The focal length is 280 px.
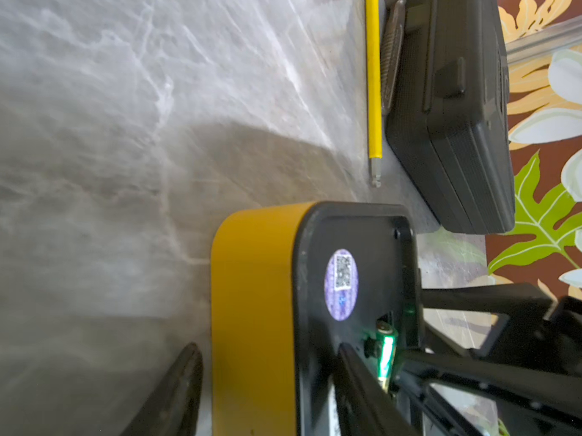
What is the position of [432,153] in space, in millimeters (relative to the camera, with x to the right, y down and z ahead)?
(107, -47, 228)

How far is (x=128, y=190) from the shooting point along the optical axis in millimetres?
83

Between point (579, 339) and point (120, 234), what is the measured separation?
0.201 meters

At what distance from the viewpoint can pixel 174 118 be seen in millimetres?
95

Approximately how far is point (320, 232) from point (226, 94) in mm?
67

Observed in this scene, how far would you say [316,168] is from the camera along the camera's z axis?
0.527ft

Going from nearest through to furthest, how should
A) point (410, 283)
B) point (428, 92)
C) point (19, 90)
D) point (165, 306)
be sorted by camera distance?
1. point (19, 90)
2. point (165, 306)
3. point (410, 283)
4. point (428, 92)

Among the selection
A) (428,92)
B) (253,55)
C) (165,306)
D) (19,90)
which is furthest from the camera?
(428,92)

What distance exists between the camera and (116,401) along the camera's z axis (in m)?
0.080

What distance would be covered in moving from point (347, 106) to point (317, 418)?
165 millimetres

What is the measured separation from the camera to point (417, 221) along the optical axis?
0.289 meters

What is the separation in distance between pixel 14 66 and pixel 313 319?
101 mm

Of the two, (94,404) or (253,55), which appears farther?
(253,55)

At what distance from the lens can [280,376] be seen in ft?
0.266

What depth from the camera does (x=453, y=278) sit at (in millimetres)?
386

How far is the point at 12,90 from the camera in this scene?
62mm

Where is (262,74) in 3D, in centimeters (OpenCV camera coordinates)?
(-1.4, -6.3, 13.0)

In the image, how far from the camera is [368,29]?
21.6 cm

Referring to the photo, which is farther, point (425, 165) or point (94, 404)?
point (425, 165)

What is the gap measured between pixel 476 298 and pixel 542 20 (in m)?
0.616

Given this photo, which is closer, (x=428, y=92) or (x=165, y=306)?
(x=165, y=306)

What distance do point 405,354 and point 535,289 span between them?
0.306 ft

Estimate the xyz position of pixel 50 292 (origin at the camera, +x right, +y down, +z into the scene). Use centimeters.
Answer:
(-6.1, 1.8, 6.8)
